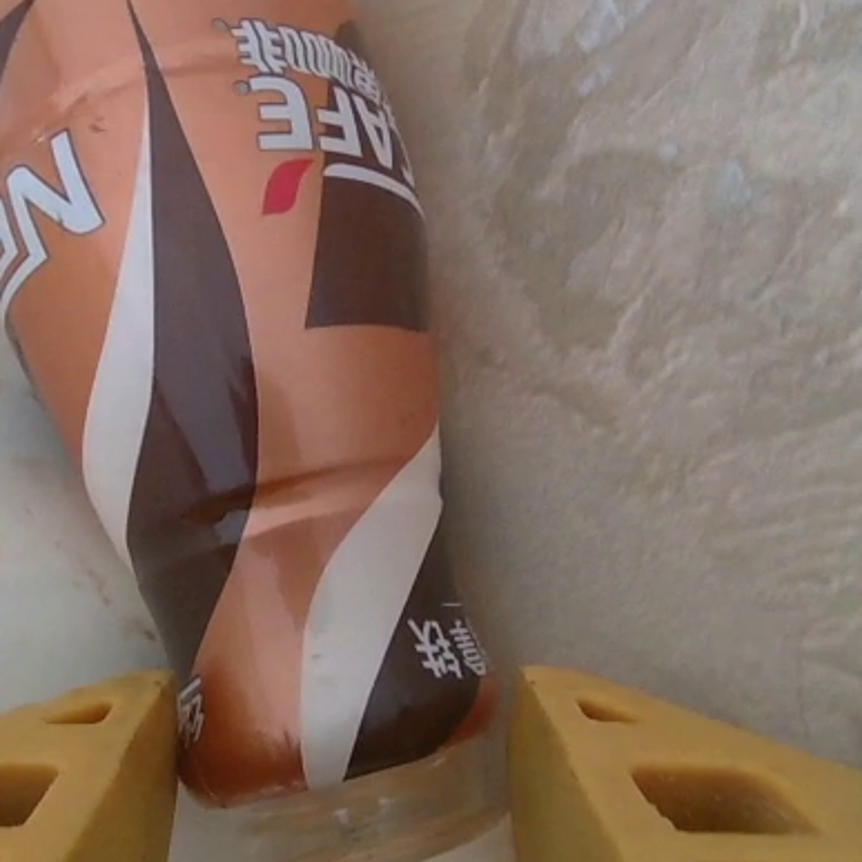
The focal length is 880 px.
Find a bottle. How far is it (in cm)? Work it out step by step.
Location: (192, 170)
Endpoints: (57, 422), (432, 356)
Apparent size = √((432 − 57)² + (422 − 356)²) = 381 px
Physical size ≈ 4.3 cm
Distance = focal length × physical size / apparent size = 880 × 4.3 / 381 = 9.9 cm
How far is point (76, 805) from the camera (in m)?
0.064
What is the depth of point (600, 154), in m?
0.111
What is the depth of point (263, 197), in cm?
9.4
